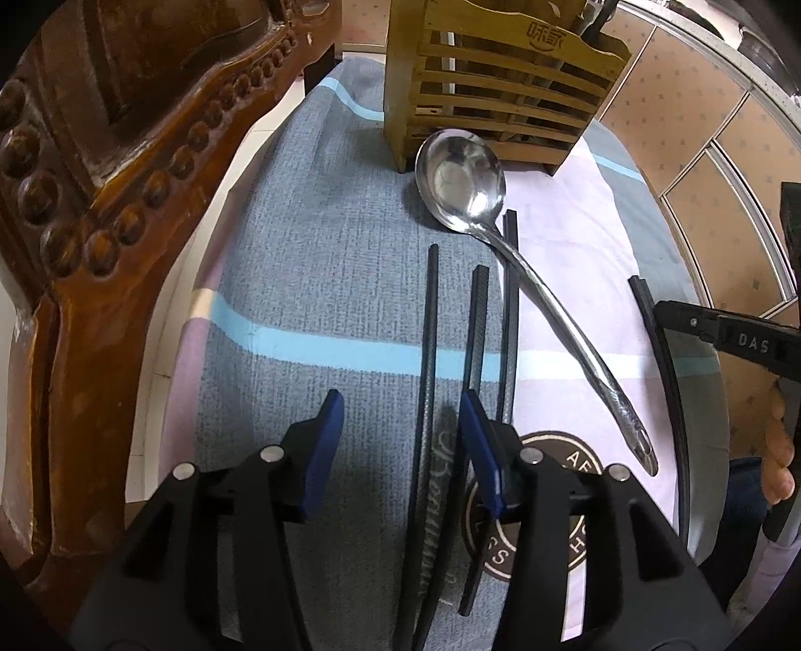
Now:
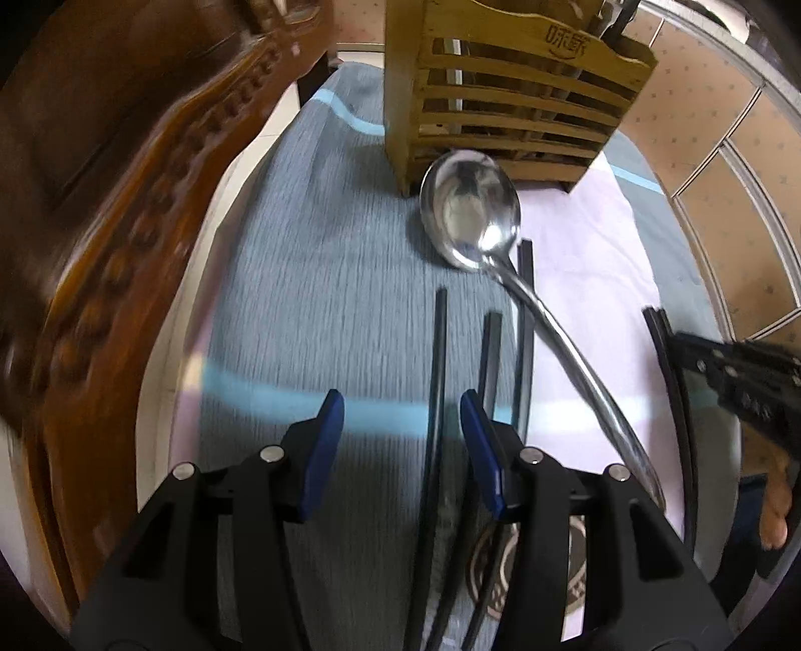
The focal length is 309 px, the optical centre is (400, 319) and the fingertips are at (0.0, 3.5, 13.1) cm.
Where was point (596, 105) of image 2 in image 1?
[576, 93]
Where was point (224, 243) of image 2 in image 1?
[236, 203]
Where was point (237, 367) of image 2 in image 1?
[243, 308]
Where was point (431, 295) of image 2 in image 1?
[423, 252]
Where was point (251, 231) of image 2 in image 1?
[261, 194]
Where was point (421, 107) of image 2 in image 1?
[418, 89]
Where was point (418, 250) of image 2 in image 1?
[413, 214]
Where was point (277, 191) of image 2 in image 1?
[285, 162]
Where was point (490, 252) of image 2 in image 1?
[478, 219]
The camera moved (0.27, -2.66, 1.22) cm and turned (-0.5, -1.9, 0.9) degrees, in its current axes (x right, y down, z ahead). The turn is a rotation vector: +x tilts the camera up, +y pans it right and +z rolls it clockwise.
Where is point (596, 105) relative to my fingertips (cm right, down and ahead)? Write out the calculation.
In image 1: (576, 93)
Lens distortion: too large to triangulate
Depth ~ 12.4 cm
Right of the camera ~ 11.8 cm
Down from the camera ~ -12.9 cm
From the fingertips = (right, down, depth) - fingertips = (11.8, -12.9, 12.4) - (0.0, 3.5, 13.1) = (11.8, -16.4, -0.7) cm
If I closed now, would that point be between the fingertips? no
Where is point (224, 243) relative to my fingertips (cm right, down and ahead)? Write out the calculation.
In image 1: (236, 203)
Lens distortion: too large to triangulate
Depth ~ 14.1 cm
Right of the camera ~ -9.3 cm
Down from the camera ~ -4.0 cm
From the fingertips = (right, down, depth) - fingertips = (-9.3, -4.0, 14.1) - (0.0, 3.5, 13.1) = (-9.3, -7.5, 1.0) cm
If I closed now, would that point be between the fingertips? no
